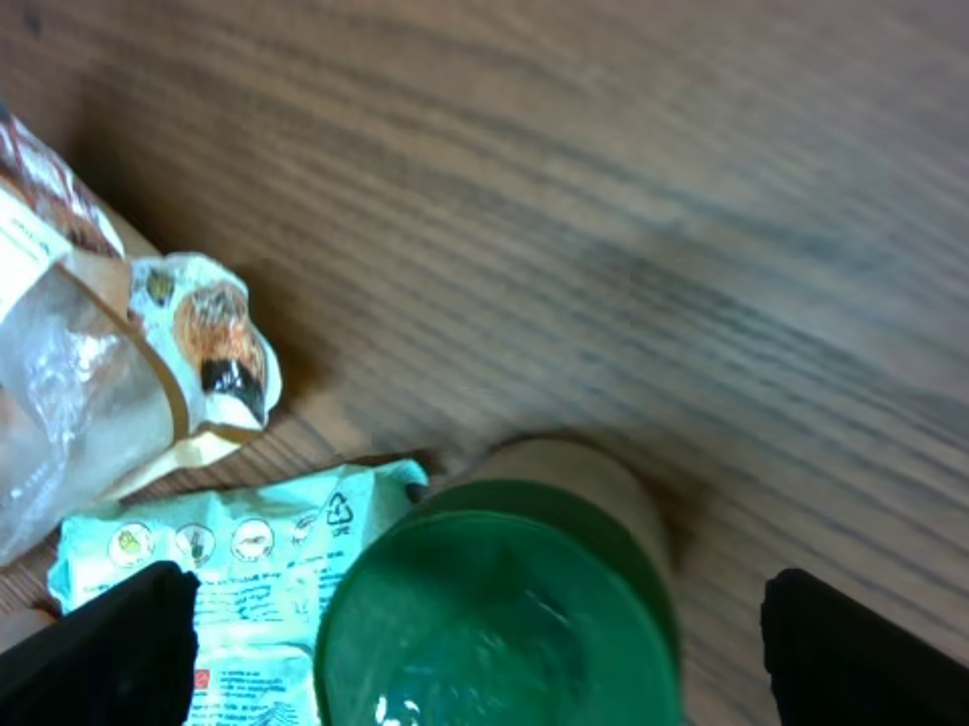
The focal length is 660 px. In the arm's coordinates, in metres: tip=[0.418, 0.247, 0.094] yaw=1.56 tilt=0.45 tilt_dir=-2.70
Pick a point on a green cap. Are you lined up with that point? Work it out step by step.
Green cap: pixel (499, 618)
Spot straight below the gripper: (510, 569)
Offset right in the image ≈ -0.001 m
Offset up in the image ≈ -0.008 m
Image right, in the arm's axes = (cos(yaw), sin(yaw)) = (cos(1.56), sin(1.56)) = (0.011, 1.000)
Image up, in the arm's axes = (-sin(yaw), cos(yaw)) = (-1.000, 0.011)
Move = offset right × image right + offset up × image up = -0.001 × (0.011, 1.000) + (-0.008) × (-1.000, 0.011) = (0.008, -0.001) m
Goal = tip + move = (0.418, 0.247) + (0.008, -0.001) = (0.426, 0.246) m
Distance to move = √(0.008² + (-0.001)²) = 0.008 m
Lined up (within 0.02 m)? 0.008 < 0.02, so yes
